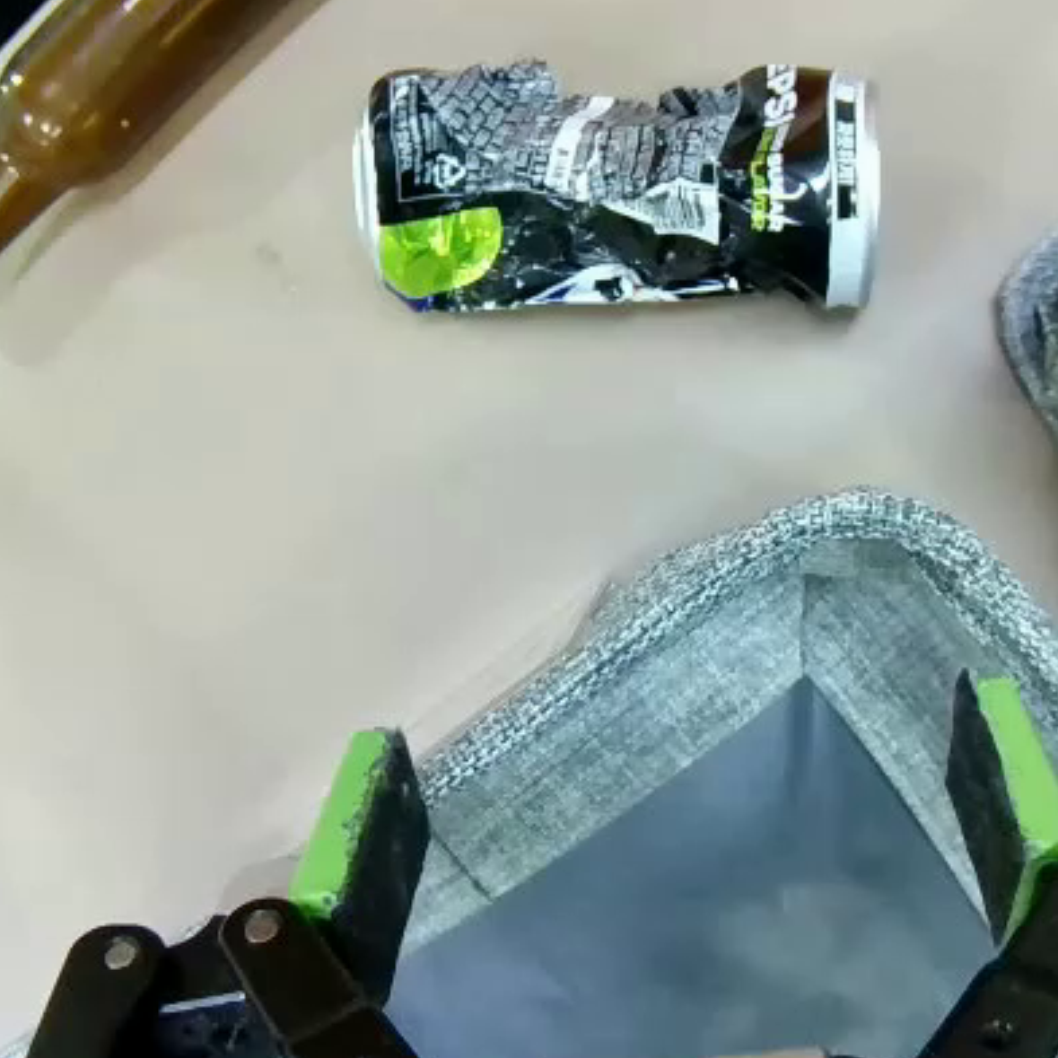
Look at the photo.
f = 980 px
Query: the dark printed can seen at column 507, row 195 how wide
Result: The dark printed can seen at column 507, row 195: about 50 millimeters.
